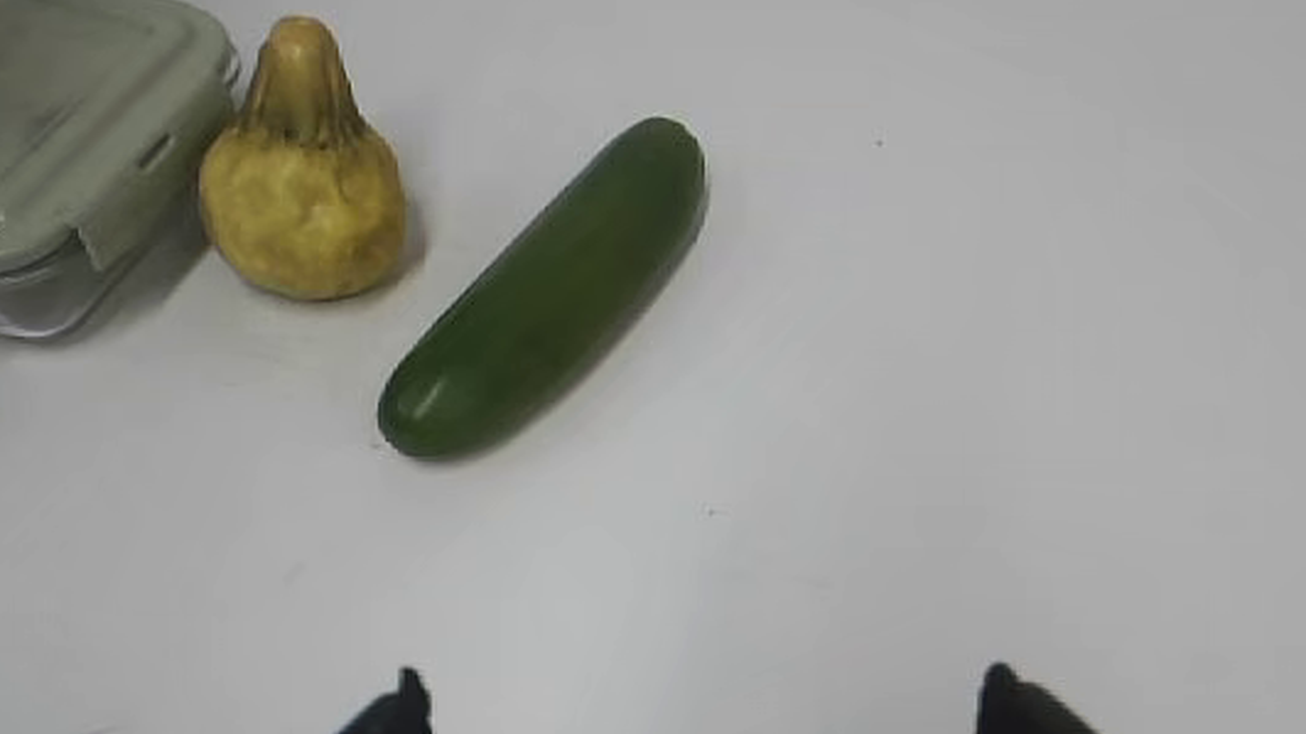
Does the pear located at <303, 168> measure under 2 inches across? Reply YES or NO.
NO.
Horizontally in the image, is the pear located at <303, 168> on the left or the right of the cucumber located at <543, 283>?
Left.
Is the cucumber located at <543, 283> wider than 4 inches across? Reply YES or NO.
NO.
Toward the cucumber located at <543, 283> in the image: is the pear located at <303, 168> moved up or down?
Down.
